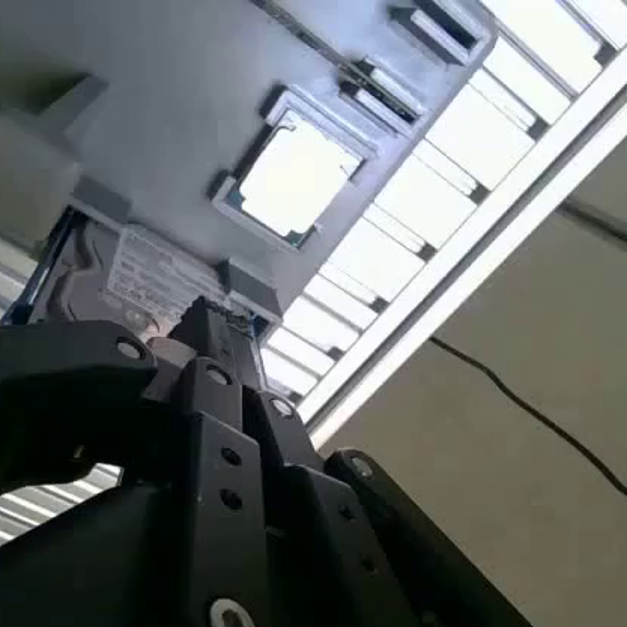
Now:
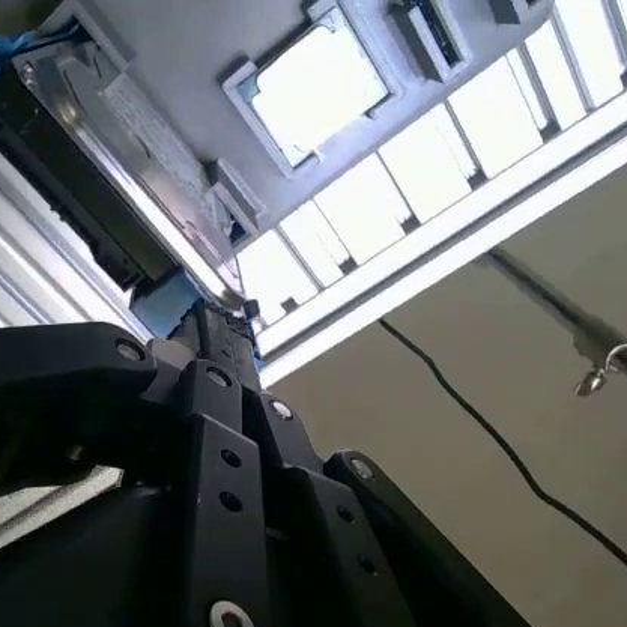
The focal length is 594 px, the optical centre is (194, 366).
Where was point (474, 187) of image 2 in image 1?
[478, 202]
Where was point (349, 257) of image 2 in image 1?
[378, 297]
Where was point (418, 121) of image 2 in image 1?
[404, 164]
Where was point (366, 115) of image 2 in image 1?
[350, 181]
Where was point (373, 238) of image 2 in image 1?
[396, 274]
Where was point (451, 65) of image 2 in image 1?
[411, 123]
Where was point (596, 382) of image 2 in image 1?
out of view
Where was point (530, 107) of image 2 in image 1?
[510, 116]
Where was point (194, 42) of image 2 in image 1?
[177, 174]
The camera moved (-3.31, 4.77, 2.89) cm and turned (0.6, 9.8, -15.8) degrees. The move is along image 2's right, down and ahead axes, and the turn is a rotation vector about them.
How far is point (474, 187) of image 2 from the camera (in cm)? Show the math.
Same point in image 1: (478, 202)
Lens distortion: small
With the camera's turn undone = (478, 202) rotated by (-0.6, -9.8, 15.8) degrees = (392, 284)
Disparity in y = 284 - 187 = 97 px
Pixels from centre = 284 - 366 = -82 px
Depth = (focal length × move down - pixels from centre × move ahead) / disparity = (594 × 4.77 - (-82) × 2.89) / 97 = (2833.38 - (-236.98)) / 97 = 3070.36 / 97 = 31.7 cm
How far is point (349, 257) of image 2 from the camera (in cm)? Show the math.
Same point in image 1: (378, 297)
Lens distortion: small
With the camera's turn undone = (378, 297) rotated by (-0.6, -9.8, 15.8) degrees = (283, 343)
Disparity in y = 343 - 257 = 86 px
Pixels from centre = 343 - 366 = -23 px
Depth = (focal length × move down - pixels from centre × move ahead) / disparity = (594 × 4.77 - (-23) × 2.89) / 86 = (2833.38 - (-66.47)) / 86 = 2899.85 / 86 = 33.7 cm
